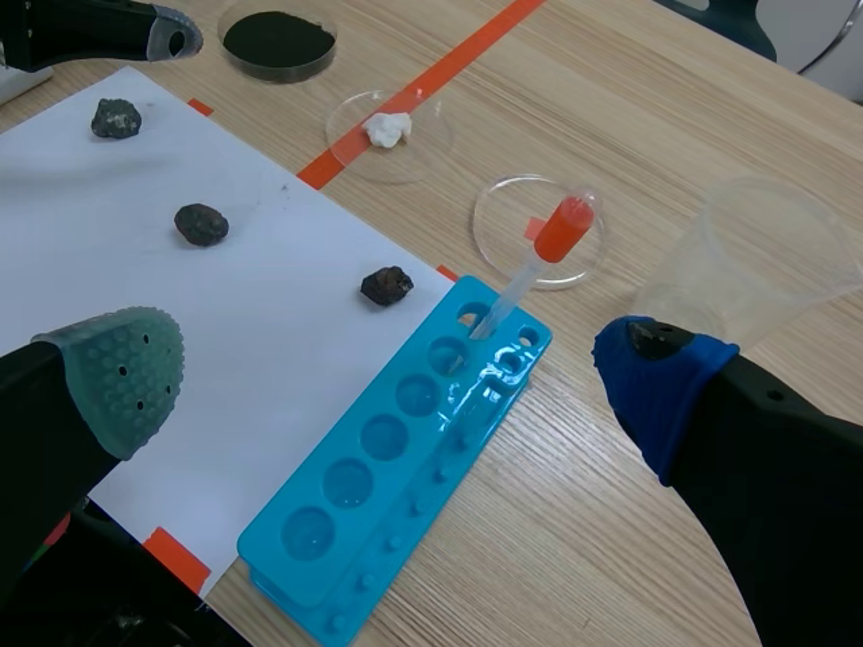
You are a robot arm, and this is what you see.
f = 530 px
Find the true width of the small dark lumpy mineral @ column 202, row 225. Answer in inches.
1.1 inches
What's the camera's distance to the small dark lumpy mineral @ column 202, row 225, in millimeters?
303 millimeters
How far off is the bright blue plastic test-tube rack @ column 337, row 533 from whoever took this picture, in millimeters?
187 millimeters
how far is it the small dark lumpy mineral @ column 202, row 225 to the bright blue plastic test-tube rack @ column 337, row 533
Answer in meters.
0.201 meters
